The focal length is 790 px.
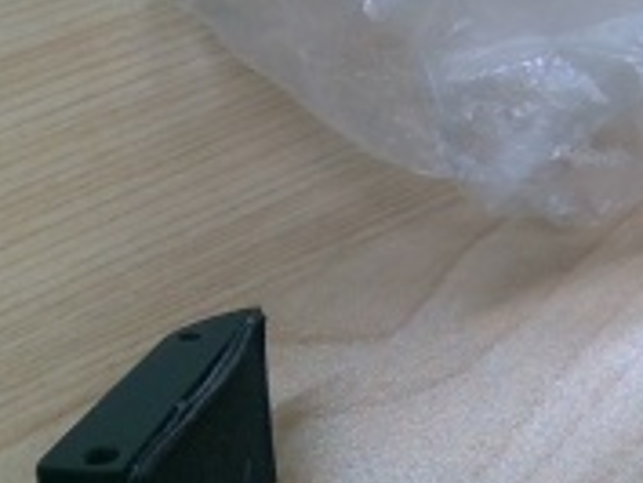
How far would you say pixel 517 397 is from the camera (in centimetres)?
10.6

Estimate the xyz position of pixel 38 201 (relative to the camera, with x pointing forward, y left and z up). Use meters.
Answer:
(0.141, 0.045, 0.006)

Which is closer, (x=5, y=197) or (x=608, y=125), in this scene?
(x=608, y=125)

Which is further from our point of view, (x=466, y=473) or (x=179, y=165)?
(x=179, y=165)

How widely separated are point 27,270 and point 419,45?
2.82 inches

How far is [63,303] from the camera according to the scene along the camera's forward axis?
12.8 centimetres

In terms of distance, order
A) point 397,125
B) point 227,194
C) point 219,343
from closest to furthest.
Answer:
point 219,343 → point 397,125 → point 227,194

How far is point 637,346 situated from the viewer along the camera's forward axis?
0.108 metres

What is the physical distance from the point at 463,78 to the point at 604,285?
3.8cm

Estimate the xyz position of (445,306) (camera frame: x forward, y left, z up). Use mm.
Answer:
(117, -19, -10)

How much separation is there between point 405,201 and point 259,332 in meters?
0.048

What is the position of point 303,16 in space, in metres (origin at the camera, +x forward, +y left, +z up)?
(0.112, 0.002, 0.030)

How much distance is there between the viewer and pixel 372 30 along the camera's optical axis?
0.103m

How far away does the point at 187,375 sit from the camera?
0.256ft

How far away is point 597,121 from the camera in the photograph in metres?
0.104

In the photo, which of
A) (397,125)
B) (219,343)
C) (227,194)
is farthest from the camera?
(227,194)

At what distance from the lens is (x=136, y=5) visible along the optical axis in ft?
0.547

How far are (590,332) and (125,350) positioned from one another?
0.068 meters

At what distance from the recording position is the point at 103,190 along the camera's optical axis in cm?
14.0

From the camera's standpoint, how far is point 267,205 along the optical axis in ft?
0.437

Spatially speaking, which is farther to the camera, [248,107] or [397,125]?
[248,107]

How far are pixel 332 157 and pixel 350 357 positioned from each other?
0.038 m

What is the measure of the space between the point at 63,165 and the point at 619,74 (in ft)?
0.306
